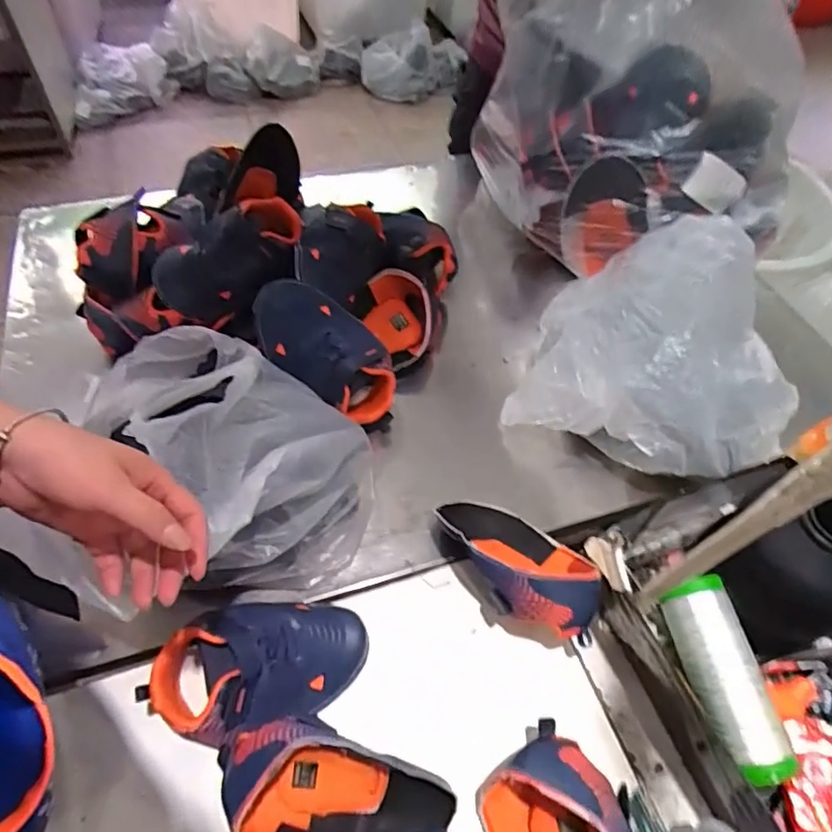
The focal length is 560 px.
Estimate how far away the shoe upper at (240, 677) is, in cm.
51.7
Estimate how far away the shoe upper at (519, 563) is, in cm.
57.6
